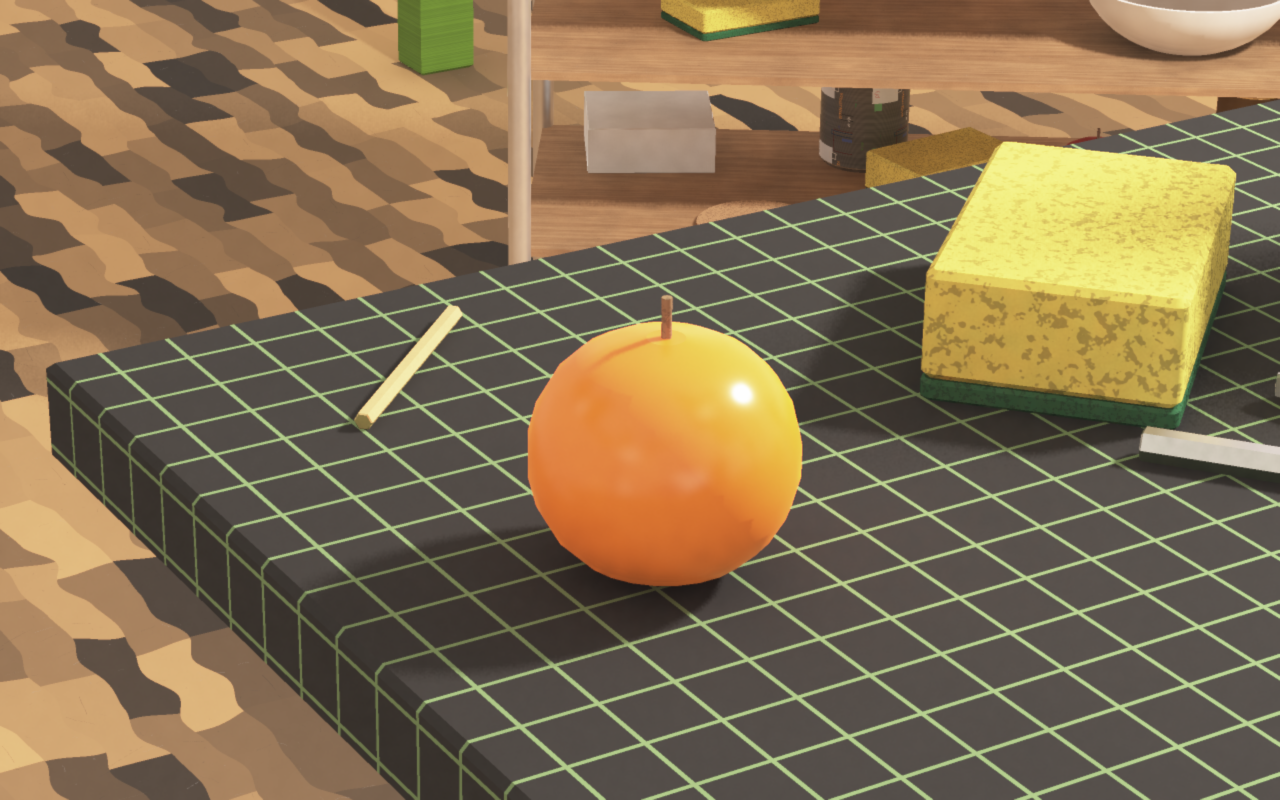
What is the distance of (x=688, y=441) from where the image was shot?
29.07 inches

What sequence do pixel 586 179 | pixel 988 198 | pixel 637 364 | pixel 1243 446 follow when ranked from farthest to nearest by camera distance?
pixel 586 179 → pixel 988 198 → pixel 1243 446 → pixel 637 364

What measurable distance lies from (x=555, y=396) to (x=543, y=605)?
5.0 centimetres

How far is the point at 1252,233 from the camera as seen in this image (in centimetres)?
98.6

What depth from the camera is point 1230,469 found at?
0.83 meters

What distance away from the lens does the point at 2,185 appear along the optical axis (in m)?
3.49

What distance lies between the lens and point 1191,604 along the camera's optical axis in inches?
30.25

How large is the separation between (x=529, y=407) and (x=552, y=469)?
0.377ft

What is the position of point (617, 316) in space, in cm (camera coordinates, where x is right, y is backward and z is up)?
(-0.6, -92.1, 2.4)

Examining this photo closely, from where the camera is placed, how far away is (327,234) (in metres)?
3.38

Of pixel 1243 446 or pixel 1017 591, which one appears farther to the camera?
pixel 1243 446

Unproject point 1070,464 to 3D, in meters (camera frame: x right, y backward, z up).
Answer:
(0.111, -0.837, -0.017)

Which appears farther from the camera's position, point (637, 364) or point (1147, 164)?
point (1147, 164)

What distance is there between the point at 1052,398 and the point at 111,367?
254 millimetres

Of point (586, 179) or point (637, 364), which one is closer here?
point (637, 364)

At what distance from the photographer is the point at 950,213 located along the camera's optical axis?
997 millimetres

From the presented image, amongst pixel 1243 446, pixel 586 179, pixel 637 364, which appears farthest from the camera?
pixel 586 179

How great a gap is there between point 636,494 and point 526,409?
12.9 centimetres

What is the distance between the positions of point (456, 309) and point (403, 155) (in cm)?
269.7

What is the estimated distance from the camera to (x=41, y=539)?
2.74 metres

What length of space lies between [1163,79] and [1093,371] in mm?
1678

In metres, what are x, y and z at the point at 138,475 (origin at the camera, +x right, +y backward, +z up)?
(-0.130, -0.843, -0.020)

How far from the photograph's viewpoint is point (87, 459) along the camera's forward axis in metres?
0.88
